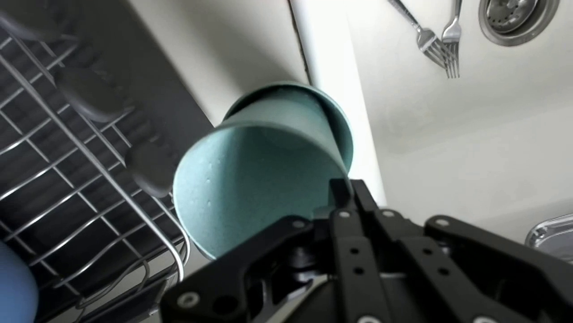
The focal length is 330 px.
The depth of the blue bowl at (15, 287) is 27.7 cm.
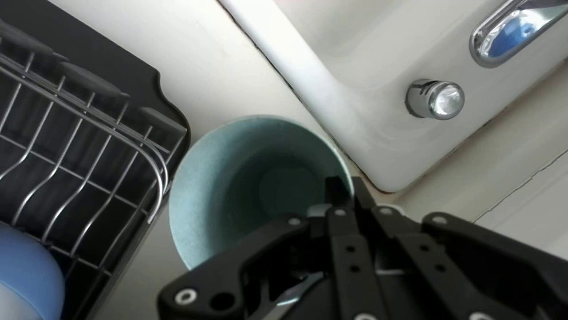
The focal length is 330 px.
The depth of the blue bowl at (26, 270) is 28.6 cm.
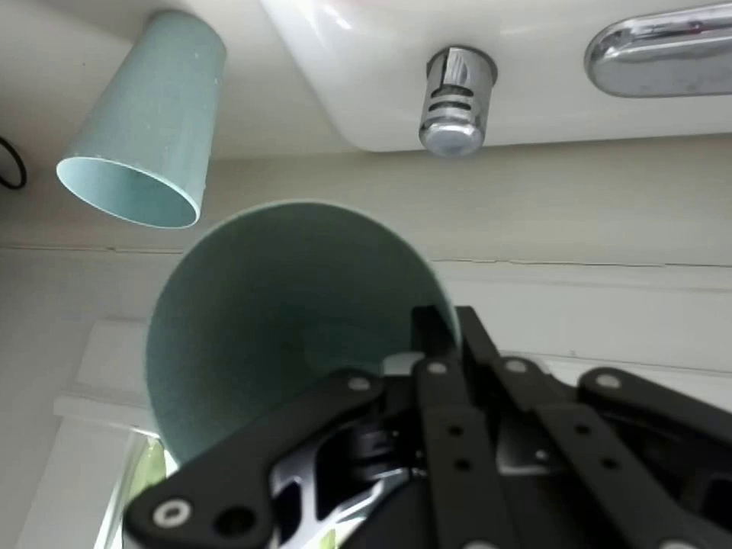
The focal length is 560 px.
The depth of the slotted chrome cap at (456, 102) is 34.0 cm.
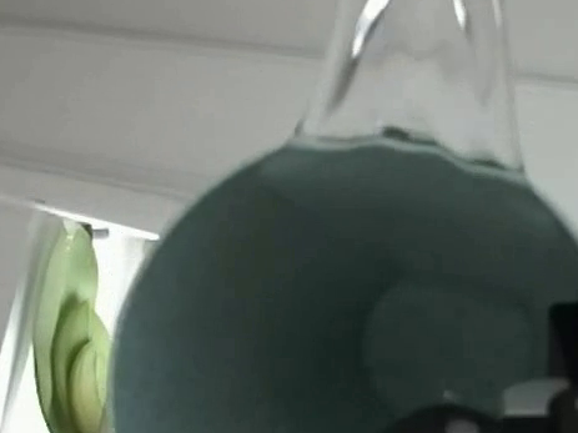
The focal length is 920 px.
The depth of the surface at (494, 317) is 21.2 cm.
